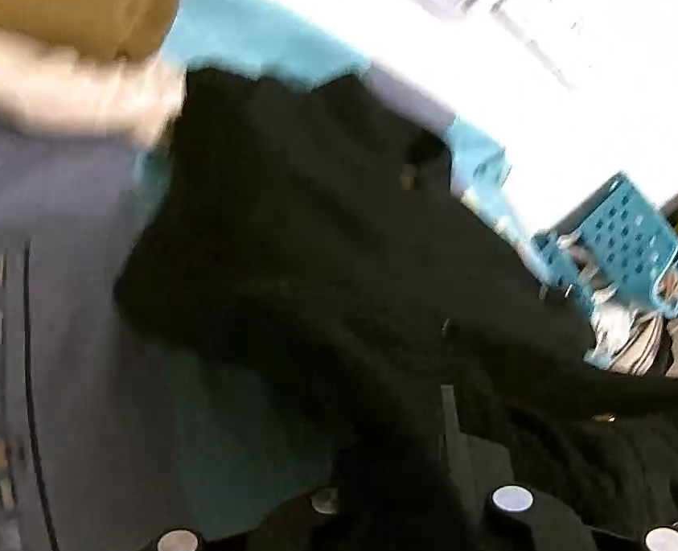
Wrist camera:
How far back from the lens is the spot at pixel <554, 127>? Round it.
72 cm
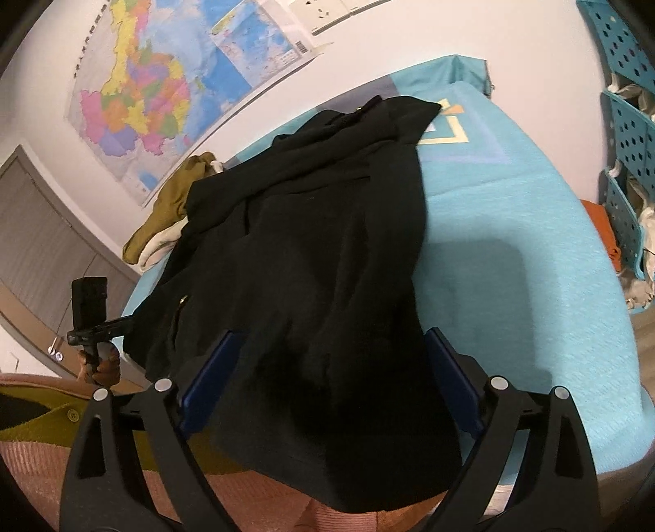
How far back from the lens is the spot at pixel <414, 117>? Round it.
24 cm
